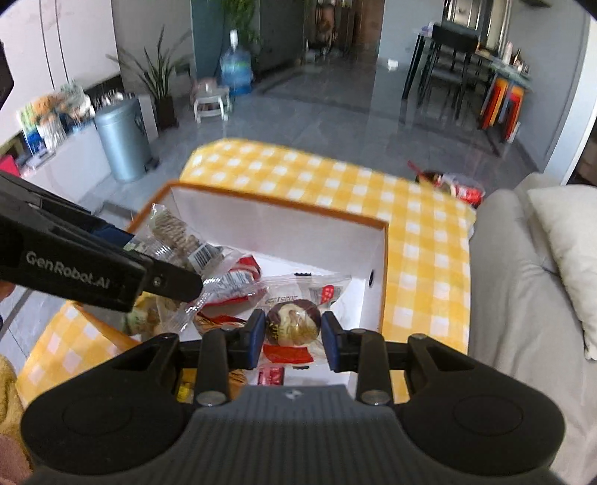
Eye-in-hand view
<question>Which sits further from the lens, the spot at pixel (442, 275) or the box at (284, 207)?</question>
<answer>The spot at pixel (442, 275)</answer>
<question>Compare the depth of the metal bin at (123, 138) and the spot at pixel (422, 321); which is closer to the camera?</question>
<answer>The spot at pixel (422, 321)</answer>
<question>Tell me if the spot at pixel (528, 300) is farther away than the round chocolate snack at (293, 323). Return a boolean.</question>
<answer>True</answer>
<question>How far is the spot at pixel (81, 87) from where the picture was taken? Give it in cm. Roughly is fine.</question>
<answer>99 cm</answer>
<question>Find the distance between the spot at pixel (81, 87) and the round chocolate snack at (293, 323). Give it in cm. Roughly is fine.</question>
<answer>173 cm</answer>
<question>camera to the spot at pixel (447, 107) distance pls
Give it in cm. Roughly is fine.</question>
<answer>231 cm</answer>
